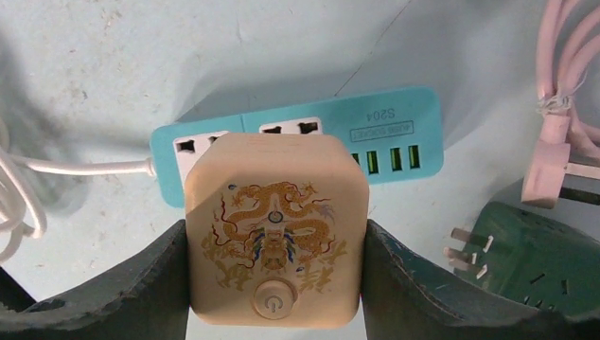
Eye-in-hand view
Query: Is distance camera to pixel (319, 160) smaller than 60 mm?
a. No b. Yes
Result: a
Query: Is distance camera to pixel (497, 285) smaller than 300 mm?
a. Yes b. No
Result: a
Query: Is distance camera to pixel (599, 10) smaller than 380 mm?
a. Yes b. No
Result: a
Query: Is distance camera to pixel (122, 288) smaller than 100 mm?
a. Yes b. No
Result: a
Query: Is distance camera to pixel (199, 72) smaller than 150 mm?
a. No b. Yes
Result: a
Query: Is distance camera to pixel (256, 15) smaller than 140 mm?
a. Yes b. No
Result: b
